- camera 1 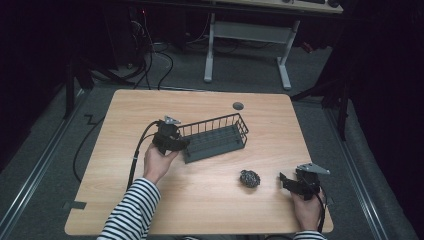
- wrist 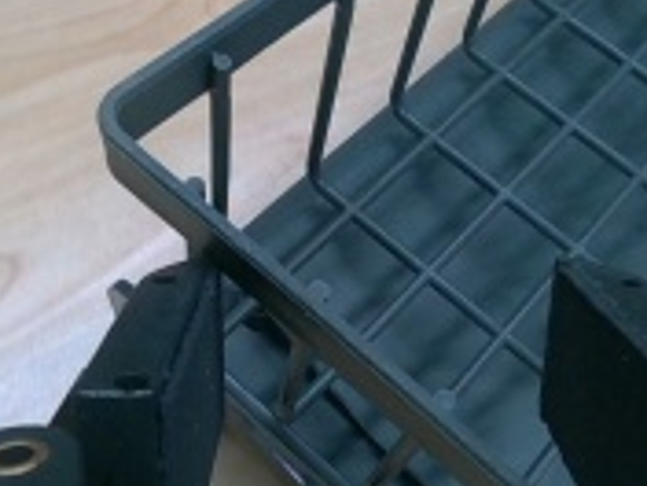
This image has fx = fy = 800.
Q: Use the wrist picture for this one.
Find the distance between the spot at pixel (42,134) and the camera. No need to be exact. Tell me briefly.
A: About 22 centimetres from the camera.
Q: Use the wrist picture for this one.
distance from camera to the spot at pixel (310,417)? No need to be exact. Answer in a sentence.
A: I'd say 15 centimetres.
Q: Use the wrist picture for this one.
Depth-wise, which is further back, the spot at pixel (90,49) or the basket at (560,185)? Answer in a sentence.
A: The spot at pixel (90,49) is further.
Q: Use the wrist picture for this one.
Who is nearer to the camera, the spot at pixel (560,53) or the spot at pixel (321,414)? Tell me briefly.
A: Looks like the spot at pixel (321,414).
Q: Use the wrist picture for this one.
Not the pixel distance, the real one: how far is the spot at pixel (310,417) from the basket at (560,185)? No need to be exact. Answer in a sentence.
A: The distance is about 9 centimetres.
